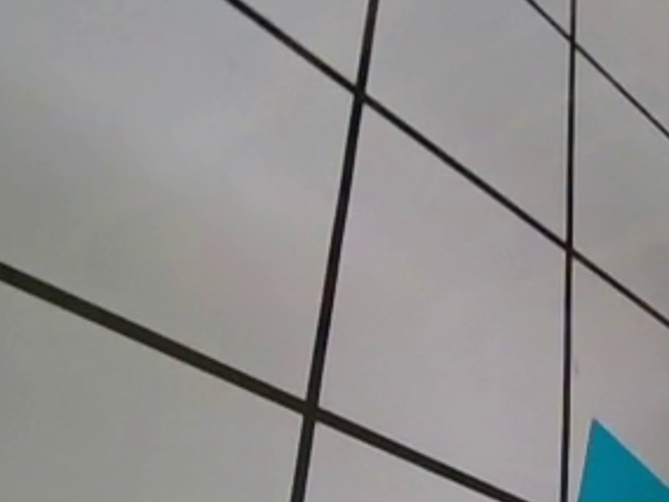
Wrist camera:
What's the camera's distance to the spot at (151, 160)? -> approx. 0.218 m
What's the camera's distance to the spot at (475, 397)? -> approx. 0.263 m
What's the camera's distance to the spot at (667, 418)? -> approx. 0.332 m
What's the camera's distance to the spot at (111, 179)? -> approx. 0.209 m
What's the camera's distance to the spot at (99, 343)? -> approx. 0.192 m
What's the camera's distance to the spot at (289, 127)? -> approx. 0.252 m
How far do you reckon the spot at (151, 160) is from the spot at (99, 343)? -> approx. 0.047 m
